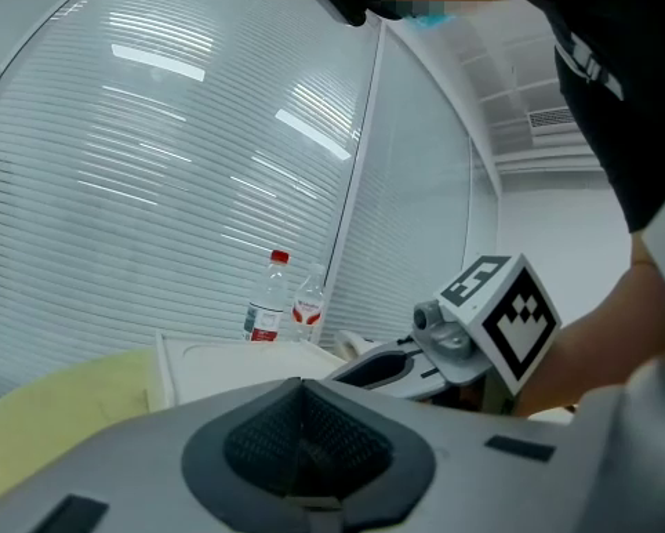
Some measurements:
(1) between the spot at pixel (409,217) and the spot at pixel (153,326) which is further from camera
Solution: the spot at pixel (409,217)
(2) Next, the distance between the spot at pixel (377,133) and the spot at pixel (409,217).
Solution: 14.6 in
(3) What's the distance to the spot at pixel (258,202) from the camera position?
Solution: 19.4 in
